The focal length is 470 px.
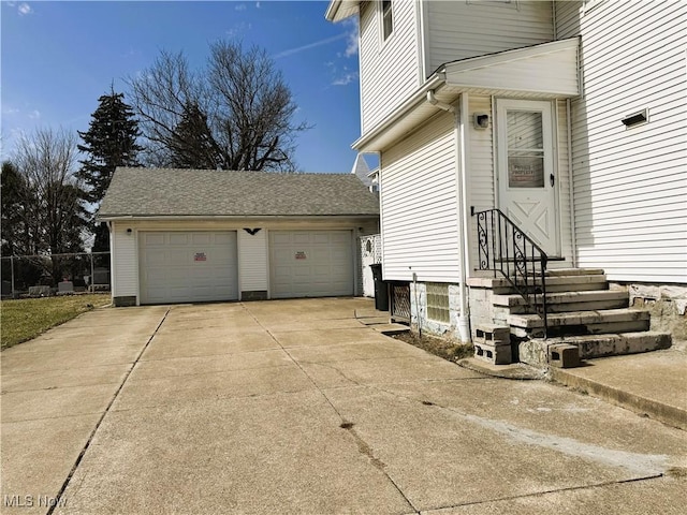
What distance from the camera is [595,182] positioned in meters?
6.43

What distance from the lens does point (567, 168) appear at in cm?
684

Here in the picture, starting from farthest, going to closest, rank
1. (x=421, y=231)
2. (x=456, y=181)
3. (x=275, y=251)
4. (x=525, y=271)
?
(x=275, y=251) > (x=421, y=231) > (x=456, y=181) > (x=525, y=271)

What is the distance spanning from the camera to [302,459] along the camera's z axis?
3.07m

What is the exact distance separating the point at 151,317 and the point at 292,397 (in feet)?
26.5

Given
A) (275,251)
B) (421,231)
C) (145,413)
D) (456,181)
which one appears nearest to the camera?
(145,413)

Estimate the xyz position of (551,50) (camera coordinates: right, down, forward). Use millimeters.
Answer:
(2841, -2826, 6496)

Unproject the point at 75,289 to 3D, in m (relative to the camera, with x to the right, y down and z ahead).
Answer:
(-12.29, 1.45, 21.80)

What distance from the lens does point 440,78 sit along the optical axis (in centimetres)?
600

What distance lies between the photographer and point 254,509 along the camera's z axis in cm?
248

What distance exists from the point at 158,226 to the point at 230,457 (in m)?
12.6

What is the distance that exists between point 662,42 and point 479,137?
7.38 feet

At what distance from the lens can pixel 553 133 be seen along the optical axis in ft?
22.2

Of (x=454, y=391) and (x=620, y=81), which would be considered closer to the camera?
(x=454, y=391)

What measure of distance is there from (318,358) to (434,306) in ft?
7.36

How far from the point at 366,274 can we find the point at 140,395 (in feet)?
35.0

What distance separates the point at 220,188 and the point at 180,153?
13.6 meters

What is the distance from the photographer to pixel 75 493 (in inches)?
108

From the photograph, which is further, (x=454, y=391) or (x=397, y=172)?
(x=397, y=172)

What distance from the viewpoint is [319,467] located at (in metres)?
2.95

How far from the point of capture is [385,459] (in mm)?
3037

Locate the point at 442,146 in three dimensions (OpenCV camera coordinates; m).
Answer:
(1.44, -1.61, 6.88)

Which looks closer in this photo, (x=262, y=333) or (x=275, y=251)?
(x=262, y=333)
